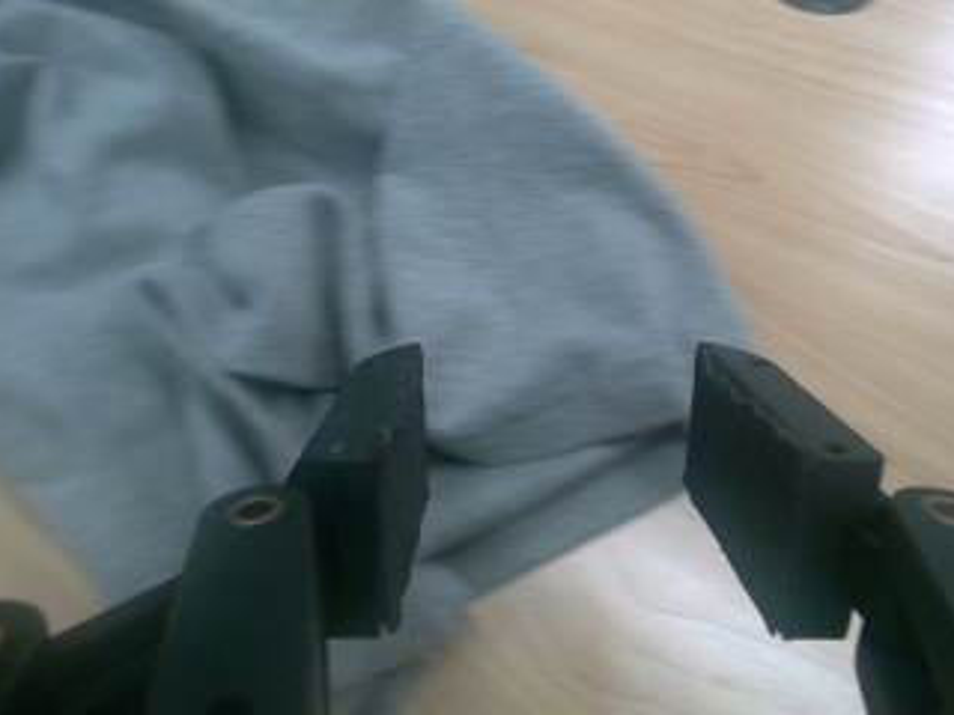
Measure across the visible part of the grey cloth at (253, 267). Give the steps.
Physical size ≈ 21.0 cm
Endpoints: (15, 491), (498, 38)
Size in pixels = sqrt((498 - 15)^2 + (491 - 38)^2) = 662 px
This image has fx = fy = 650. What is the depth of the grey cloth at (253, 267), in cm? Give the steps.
Distance = focal length * physical size / size in pixels = 650 * 21.0 / 662 = 20.6 cm
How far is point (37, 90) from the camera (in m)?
0.235
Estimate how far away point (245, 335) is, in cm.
18.7
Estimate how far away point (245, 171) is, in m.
0.226
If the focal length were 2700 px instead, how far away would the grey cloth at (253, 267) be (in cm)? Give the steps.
Distance = focal length * physical size / size in pixels = 2700 * 21.0 / 662 = 85.6 cm
